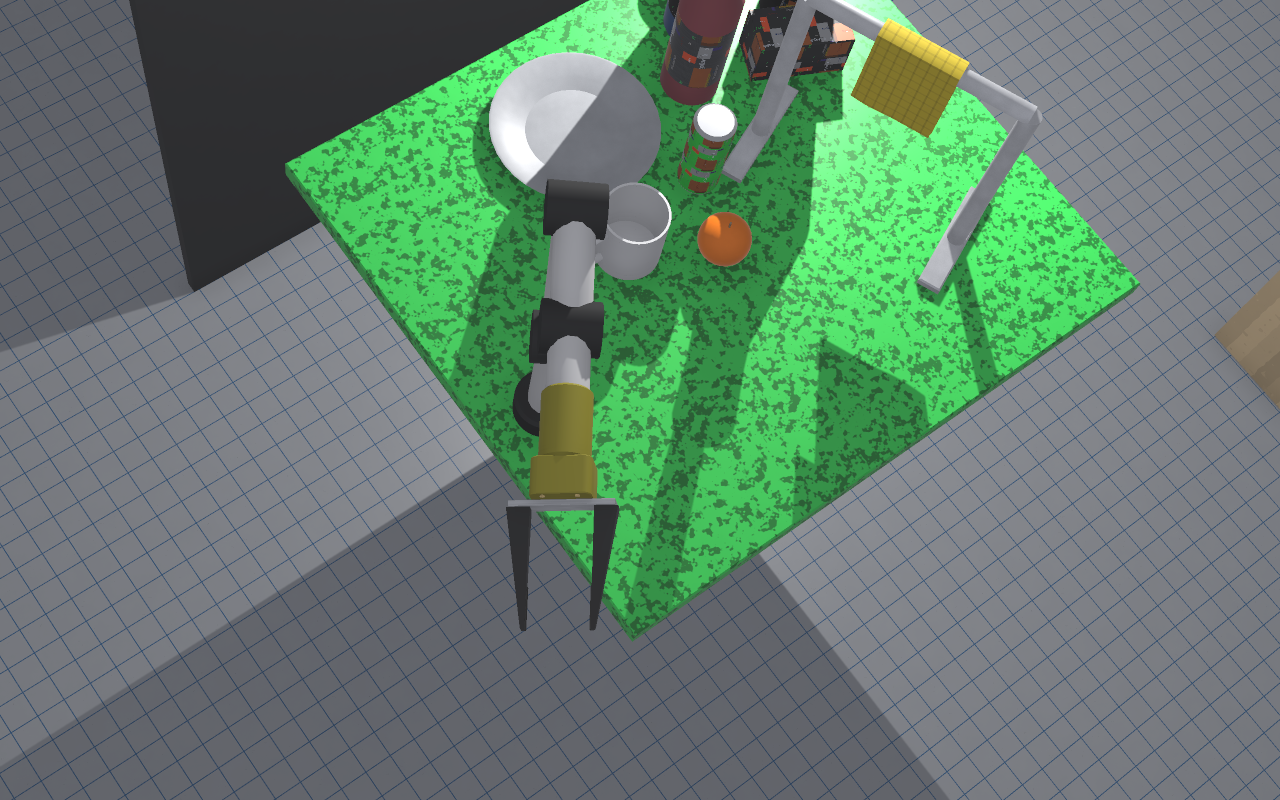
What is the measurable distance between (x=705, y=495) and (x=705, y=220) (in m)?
0.342

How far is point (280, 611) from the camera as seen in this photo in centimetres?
287.5

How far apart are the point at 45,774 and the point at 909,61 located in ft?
5.620

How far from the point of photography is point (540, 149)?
220.7cm

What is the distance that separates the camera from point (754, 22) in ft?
7.372

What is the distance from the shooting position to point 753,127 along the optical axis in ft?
7.362

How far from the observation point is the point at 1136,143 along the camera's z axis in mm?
3474

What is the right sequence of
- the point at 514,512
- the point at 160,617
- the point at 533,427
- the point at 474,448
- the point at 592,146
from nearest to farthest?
the point at 514,512 < the point at 533,427 < the point at 592,146 < the point at 160,617 < the point at 474,448

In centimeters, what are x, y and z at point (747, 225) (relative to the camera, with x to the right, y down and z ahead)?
(13.0, -21.2, 215.1)

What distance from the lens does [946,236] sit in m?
2.229

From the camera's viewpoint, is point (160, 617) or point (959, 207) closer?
point (959, 207)

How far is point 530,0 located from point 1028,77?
1083 millimetres

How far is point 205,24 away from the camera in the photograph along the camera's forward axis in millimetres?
2448

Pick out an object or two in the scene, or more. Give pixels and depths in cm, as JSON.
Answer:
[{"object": "box", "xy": [815, 53], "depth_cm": 226.7}, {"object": "mug", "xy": [633, 231], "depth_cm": 217.9}]

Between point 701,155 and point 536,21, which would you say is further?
point 536,21

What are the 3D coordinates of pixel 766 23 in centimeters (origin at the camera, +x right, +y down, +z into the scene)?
(16.0, -47.7, 224.9)

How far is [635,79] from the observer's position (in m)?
2.249

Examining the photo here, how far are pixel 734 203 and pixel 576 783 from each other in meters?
1.076
